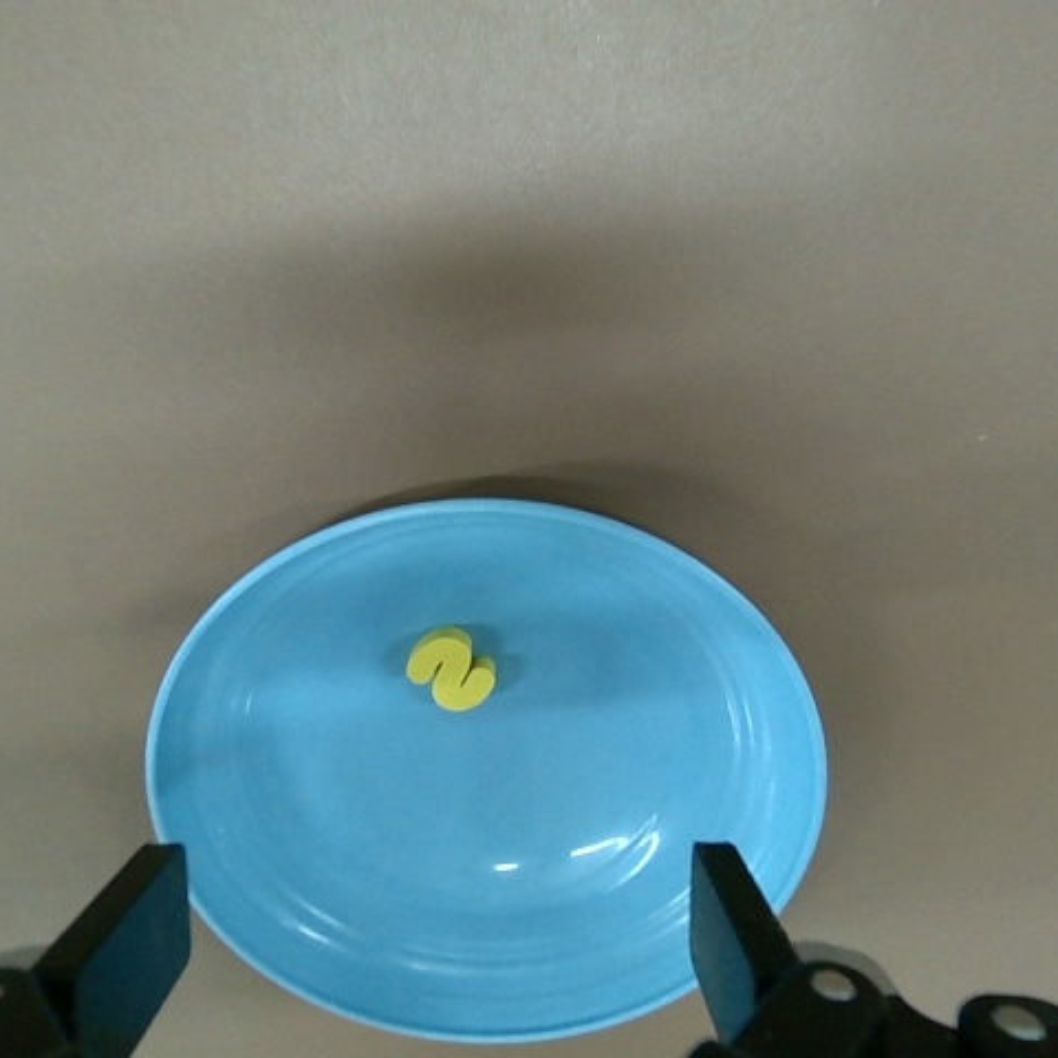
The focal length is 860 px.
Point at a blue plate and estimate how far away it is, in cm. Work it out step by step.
Location: (646, 750)
Opposite edges: (146, 770), (827, 770)
Size in the image = 827 - 146 = 681 px
True size ≈ 19.4 cm
Depth = focal length · true size / size in the image = 860 · 19.4 / 681 = 24.5 cm
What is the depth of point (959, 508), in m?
0.236
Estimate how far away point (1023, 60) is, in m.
0.193
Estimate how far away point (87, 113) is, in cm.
20.0
